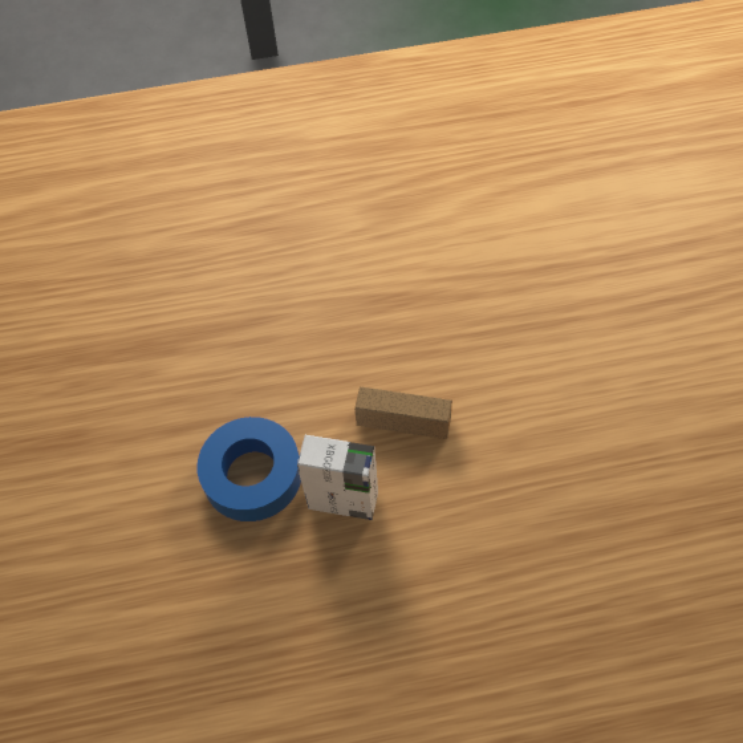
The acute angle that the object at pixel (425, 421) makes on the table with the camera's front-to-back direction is 75°.
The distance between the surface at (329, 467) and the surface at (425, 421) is 3 inches.
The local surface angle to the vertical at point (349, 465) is 88°.
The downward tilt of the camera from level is 59°.
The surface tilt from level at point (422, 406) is 0°.
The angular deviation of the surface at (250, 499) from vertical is 90°.
